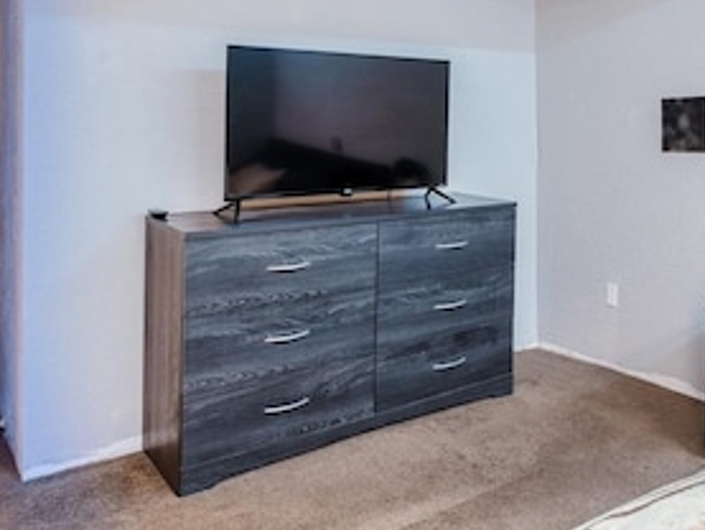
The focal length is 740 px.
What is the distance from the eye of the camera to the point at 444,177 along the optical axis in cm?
346

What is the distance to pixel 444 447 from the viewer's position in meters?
2.97

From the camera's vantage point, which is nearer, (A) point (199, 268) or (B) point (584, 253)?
(A) point (199, 268)

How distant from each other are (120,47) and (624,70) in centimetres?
229

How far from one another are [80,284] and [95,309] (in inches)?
4.5

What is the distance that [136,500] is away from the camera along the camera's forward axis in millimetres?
2774

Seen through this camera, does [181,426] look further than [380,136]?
No

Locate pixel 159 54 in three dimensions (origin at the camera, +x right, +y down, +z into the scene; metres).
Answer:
(-0.74, -0.84, 3.00)

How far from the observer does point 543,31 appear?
3.92m

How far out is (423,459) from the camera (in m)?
2.87

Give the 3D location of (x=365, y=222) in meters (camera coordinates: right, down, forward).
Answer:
(0.06, -0.17, 2.95)

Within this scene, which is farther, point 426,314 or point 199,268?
point 426,314

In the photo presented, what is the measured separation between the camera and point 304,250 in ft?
9.35

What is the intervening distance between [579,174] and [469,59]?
85 cm

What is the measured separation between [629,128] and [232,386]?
7.19ft

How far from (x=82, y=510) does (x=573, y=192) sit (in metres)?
2.61

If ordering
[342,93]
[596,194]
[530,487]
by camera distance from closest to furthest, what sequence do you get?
[530,487] < [342,93] < [596,194]

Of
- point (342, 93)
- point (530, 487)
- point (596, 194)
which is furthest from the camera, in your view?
point (596, 194)

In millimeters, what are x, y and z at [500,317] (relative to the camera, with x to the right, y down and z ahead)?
(687, 233, 3381)

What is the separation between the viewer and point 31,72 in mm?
2809

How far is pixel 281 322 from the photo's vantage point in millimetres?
2848

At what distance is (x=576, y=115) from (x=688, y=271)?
41.2 inches

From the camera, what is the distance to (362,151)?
3.24 meters
